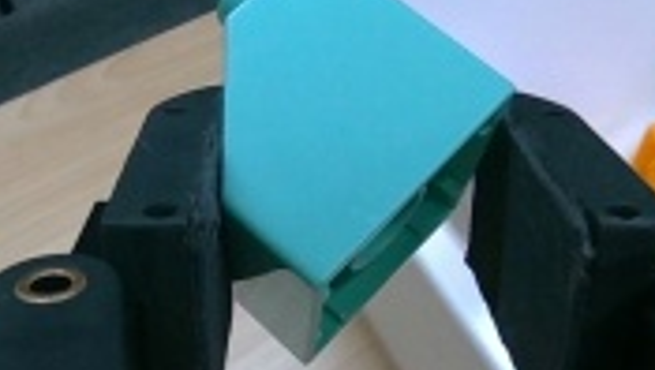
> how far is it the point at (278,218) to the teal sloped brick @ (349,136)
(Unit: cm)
1.4 cm.
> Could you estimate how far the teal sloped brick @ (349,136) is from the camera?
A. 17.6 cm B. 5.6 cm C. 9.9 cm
C.
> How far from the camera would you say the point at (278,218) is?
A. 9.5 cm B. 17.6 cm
A.
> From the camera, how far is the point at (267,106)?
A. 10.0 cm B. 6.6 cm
A.
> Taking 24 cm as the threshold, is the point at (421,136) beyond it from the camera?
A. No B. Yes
A.
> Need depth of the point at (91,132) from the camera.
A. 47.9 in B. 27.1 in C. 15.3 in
C.
